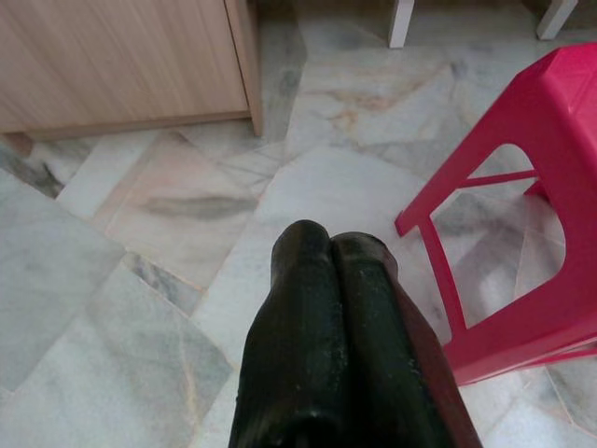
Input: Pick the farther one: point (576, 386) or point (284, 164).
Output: point (284, 164)
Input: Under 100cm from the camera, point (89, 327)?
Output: yes
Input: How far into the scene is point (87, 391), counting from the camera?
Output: 66cm
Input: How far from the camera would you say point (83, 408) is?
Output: 65cm
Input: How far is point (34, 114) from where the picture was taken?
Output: 76cm
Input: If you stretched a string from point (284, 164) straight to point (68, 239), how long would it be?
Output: 49cm
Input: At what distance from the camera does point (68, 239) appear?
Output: 79cm
